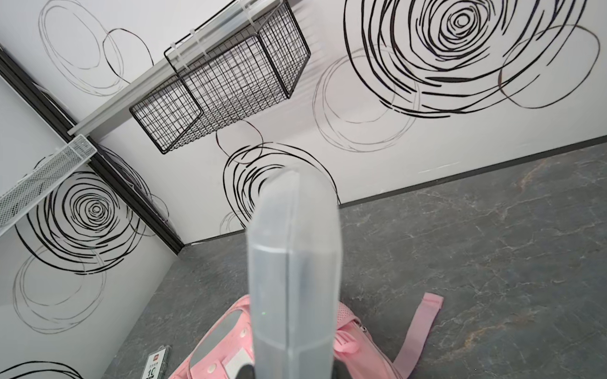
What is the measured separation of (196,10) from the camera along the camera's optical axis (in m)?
0.56

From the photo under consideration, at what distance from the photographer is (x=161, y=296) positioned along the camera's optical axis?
81.1 centimetres

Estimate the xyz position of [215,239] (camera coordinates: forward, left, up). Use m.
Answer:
(0.887, 0.257, -0.136)

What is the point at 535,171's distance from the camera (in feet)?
1.72

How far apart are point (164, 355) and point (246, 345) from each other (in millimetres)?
326

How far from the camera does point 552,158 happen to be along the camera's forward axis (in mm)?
528

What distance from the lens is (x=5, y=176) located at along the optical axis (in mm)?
674

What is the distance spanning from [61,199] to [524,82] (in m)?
1.01

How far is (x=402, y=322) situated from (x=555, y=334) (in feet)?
0.55

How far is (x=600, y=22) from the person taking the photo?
45.5 cm

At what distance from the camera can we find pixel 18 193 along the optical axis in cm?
65.7

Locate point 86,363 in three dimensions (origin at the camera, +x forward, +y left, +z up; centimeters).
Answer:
(72.2, 52.9, -39.7)

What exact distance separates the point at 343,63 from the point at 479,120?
25.8 centimetres

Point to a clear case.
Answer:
[293,261]

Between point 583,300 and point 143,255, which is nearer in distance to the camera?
point 583,300

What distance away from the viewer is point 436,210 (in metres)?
0.57

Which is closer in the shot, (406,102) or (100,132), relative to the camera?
(406,102)

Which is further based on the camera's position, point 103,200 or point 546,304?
point 103,200
